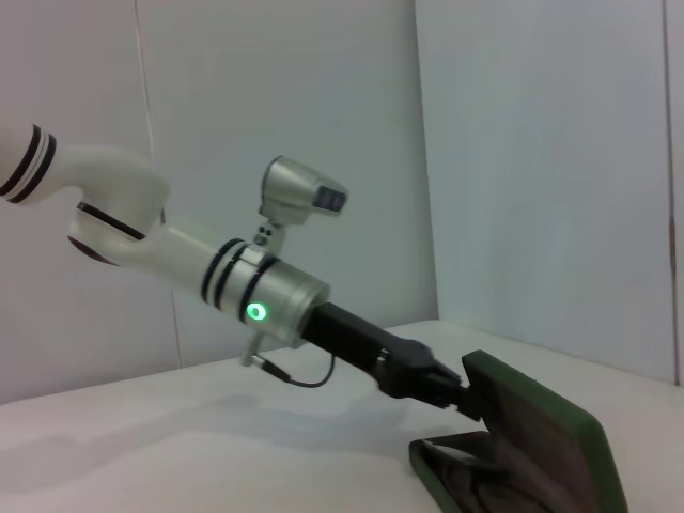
Where along the depth axis is point (350, 233), counting from the camera? -> 36.1 inches
Where along the depth axis is point (469, 398), counting from the camera? -> 17.7 inches
Where along the depth axis is point (621, 34), counting from the camera? -> 22.9 inches
Where along the depth axis is point (39, 56), counting from the camera? -> 28.2 inches
Where along the depth axis is point (26, 257), counting from the camera? -> 28.6 inches
